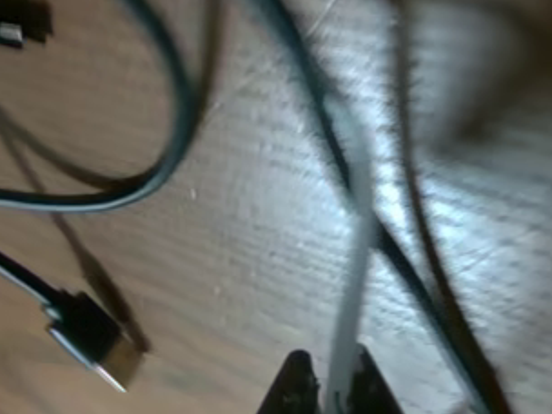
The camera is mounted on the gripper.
How much jaw opening does the plug at (86, 329) require? Use a full sentence. Answer: The real width of the plug at (86, 329) is roughly 0.015 m.
I need the length of the plug at (86, 329). Use a full sentence. Answer: Based on the photo, the length of the plug at (86, 329) is estimated at 0.034 m.
